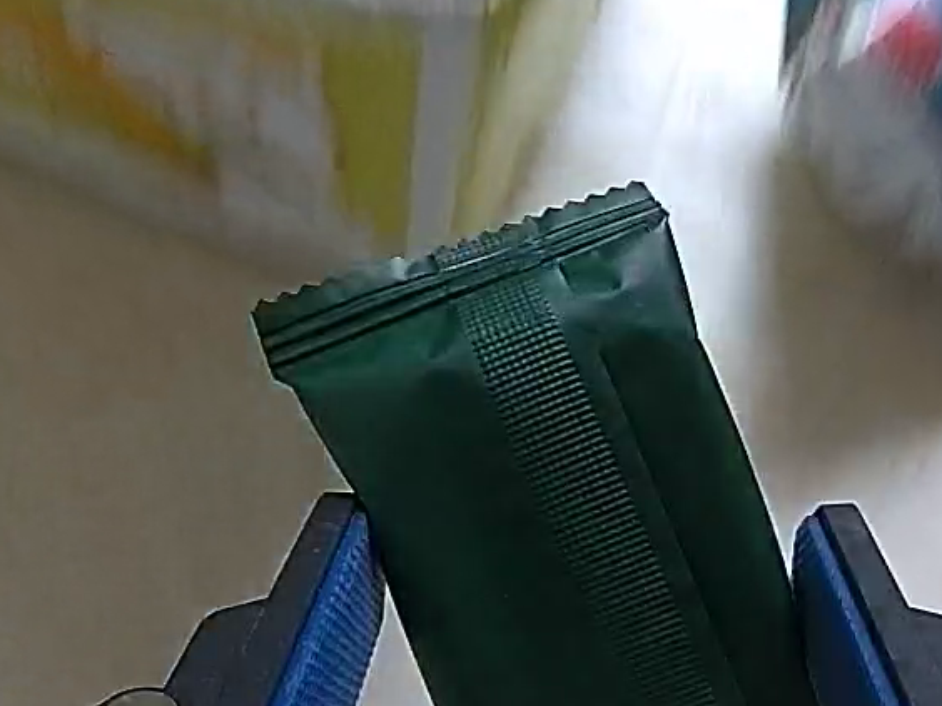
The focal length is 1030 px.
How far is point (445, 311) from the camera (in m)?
0.110
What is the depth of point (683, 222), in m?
0.295
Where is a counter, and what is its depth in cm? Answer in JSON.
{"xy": [59, 398], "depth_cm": 23.9}
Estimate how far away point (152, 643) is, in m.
0.219
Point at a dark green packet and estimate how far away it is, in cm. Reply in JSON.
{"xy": [568, 564], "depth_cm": 10.9}
